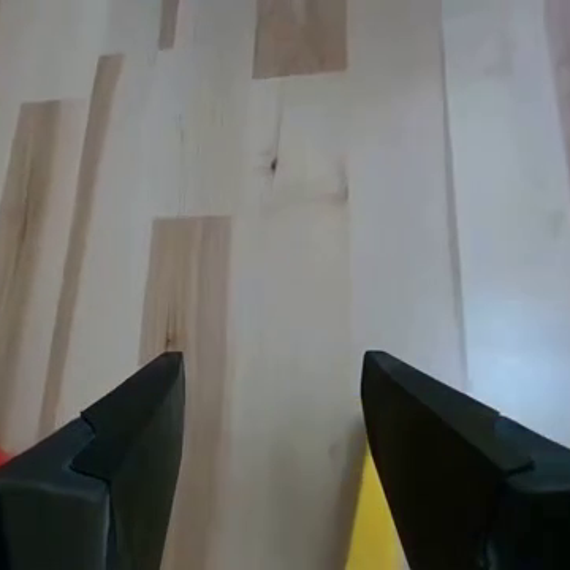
Relative to the gripper's current aim, how far over and up or down is the yellow block?
Answer: 1.5 inches right, 3.3 inches down
What is the remaining forward travel for the fingers to reach the yellow block?
Answer: approximately 1.3 inches
